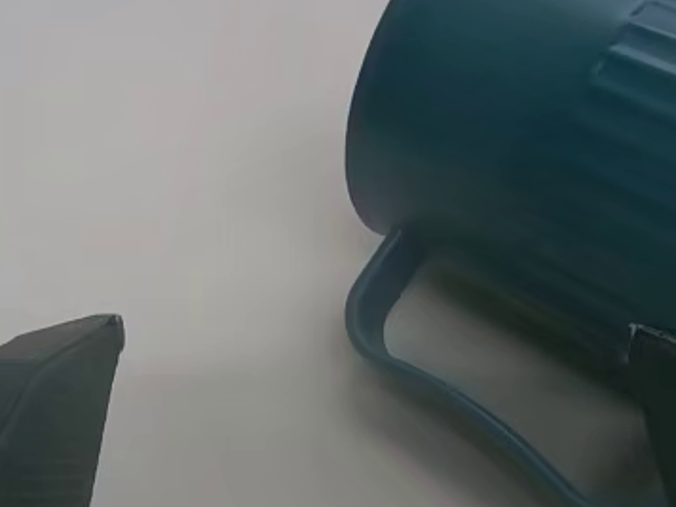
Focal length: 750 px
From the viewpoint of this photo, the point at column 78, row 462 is 0.08 metres away.
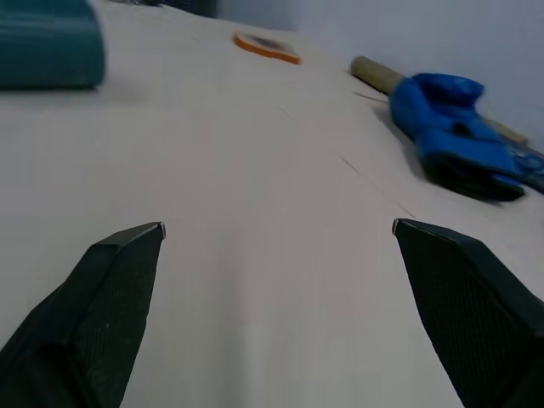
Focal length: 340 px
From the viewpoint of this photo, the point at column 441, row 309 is 0.08 metres away.
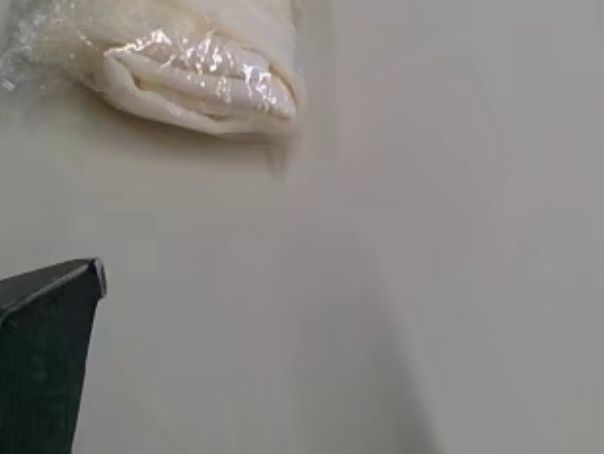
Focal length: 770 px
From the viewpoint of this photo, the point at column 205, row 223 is 0.18 metres away.
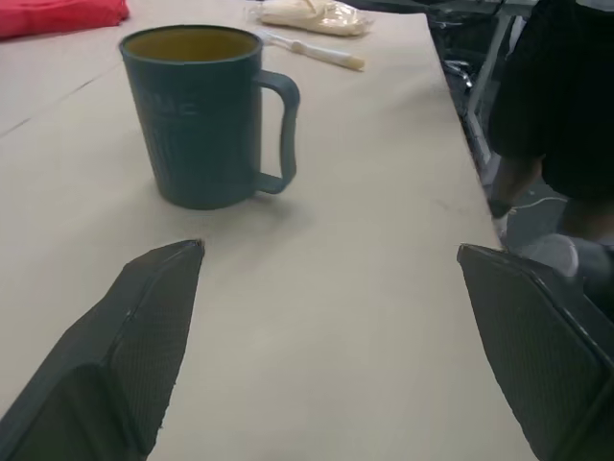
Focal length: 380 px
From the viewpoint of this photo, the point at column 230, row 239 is 0.23 metres away.
